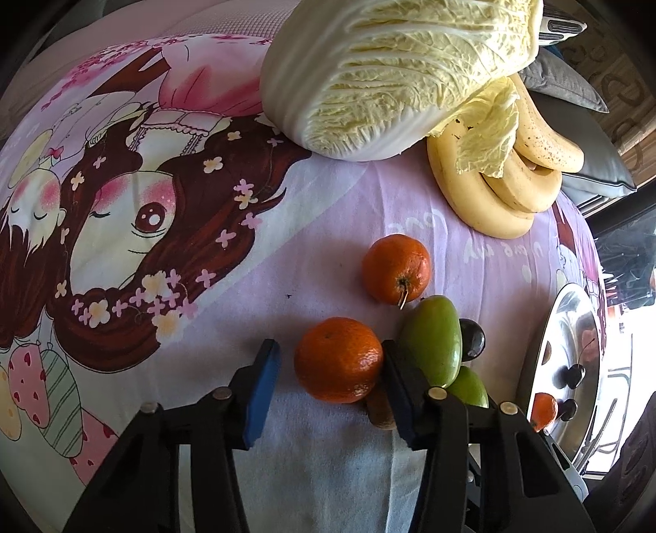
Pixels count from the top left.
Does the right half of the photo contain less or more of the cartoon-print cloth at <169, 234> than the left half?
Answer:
less
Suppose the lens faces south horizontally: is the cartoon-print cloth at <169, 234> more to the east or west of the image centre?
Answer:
east
